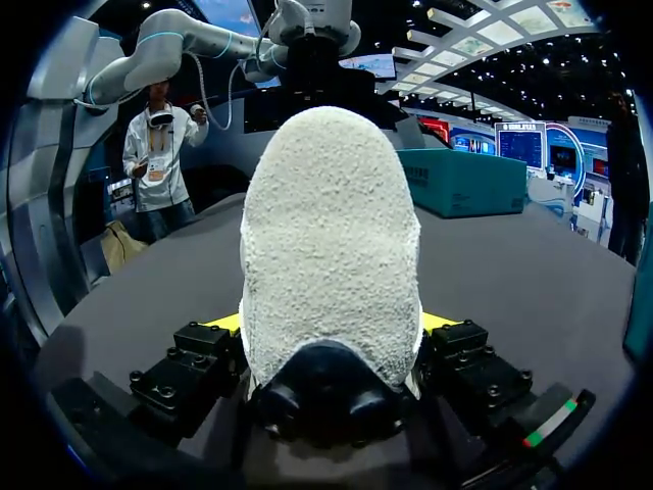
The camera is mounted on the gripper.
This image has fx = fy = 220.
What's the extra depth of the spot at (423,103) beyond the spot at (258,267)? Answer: 520.2 cm
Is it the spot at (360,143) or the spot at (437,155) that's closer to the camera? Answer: the spot at (360,143)
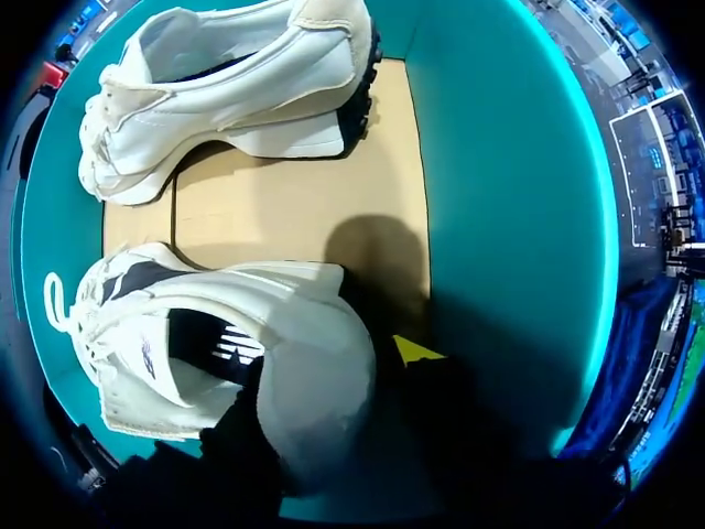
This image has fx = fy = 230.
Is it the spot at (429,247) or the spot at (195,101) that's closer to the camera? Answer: the spot at (195,101)
